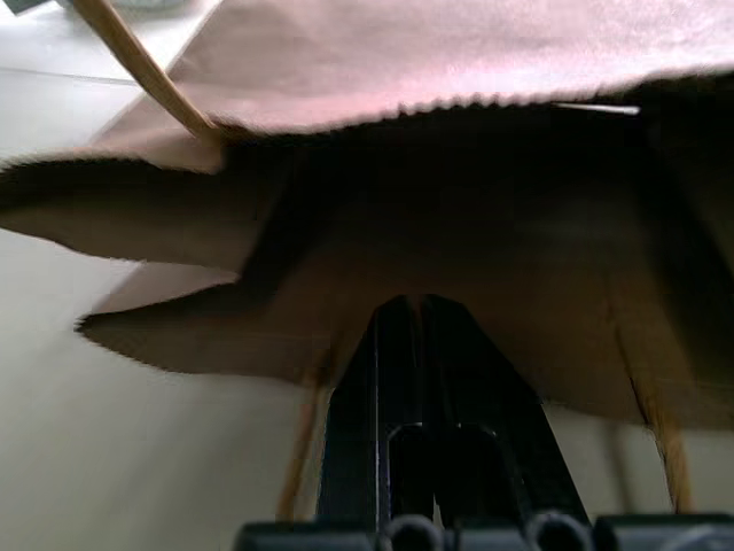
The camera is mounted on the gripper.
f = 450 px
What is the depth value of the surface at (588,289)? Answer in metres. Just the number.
0.112

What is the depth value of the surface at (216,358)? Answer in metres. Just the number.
0.103

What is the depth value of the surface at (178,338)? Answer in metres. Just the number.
0.108

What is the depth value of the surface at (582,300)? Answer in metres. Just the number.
0.110

